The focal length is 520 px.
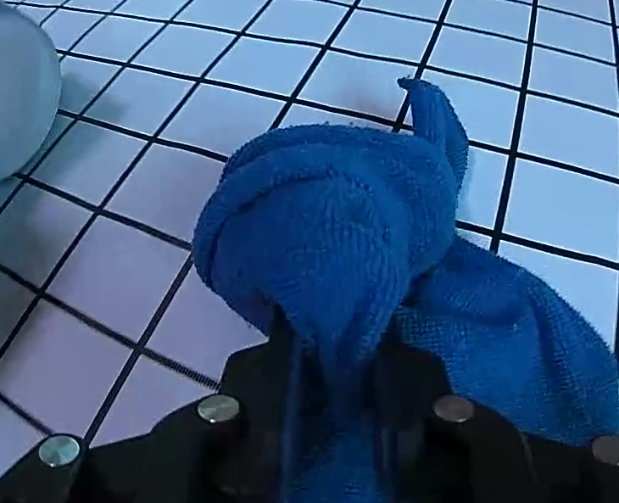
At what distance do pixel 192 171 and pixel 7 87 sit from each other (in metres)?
0.080

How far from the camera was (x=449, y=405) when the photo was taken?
0.080 m

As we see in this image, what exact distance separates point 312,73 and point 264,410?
0.550 feet

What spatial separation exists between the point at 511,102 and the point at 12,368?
0.212 m

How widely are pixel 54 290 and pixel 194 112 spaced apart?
0.093m

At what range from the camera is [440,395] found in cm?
8.3

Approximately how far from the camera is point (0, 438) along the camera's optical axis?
0.135m

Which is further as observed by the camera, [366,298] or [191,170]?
[191,170]

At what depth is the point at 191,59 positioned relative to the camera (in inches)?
8.96

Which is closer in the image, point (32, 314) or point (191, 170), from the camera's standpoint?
point (32, 314)

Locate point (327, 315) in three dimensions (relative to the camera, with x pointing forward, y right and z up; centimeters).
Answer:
(10.1, 0.3, -1.2)

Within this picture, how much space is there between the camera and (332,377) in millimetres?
99

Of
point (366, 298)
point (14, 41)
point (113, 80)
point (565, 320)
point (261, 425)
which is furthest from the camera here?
point (113, 80)

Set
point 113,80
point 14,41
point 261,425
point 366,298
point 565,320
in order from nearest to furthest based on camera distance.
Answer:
point 261,425 < point 366,298 < point 565,320 < point 14,41 < point 113,80

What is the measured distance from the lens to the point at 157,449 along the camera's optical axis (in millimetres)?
70

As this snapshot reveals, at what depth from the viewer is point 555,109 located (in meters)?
0.190

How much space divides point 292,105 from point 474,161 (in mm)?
76

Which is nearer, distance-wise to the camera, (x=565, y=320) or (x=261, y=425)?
(x=261, y=425)

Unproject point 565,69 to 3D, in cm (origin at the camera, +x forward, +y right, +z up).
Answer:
(20.3, 11.6, 7.9)

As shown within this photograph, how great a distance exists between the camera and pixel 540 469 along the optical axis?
70 millimetres

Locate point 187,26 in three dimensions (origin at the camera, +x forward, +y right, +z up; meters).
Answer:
(0.245, -0.064, 0.114)

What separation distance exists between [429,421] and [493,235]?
0.099 m

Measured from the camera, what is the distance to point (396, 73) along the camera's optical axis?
0.689 ft
